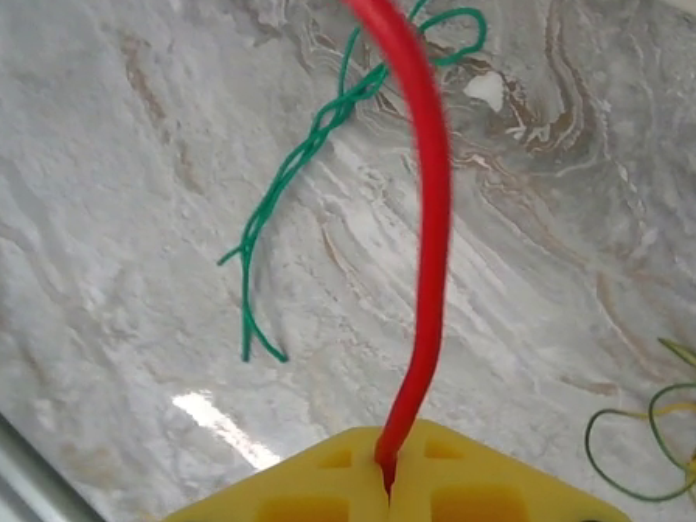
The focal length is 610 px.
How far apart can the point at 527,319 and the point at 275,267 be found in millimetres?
128

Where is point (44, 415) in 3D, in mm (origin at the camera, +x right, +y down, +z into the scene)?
(-166, 85, 346)

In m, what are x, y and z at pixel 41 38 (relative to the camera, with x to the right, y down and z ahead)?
(-0.196, -0.143, 0.389)

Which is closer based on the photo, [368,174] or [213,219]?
[368,174]

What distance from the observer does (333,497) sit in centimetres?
7.3

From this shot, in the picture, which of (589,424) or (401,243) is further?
(401,243)

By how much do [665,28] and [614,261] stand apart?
11.5cm

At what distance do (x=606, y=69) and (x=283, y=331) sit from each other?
204 millimetres

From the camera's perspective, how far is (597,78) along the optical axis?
0.280 m

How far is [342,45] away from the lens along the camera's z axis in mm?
323

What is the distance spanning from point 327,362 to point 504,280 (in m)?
0.094

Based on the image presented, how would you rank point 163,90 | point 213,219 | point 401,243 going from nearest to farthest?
point 401,243
point 213,219
point 163,90

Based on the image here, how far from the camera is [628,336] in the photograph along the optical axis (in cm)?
26.1

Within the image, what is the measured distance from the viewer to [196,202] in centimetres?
33.6

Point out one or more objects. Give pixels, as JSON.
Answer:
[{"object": "twisted green cable", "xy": [322, 126]}, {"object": "red cable", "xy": [435, 167]}]

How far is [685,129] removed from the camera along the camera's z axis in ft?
0.868

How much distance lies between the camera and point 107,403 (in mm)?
335

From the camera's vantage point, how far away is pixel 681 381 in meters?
0.252
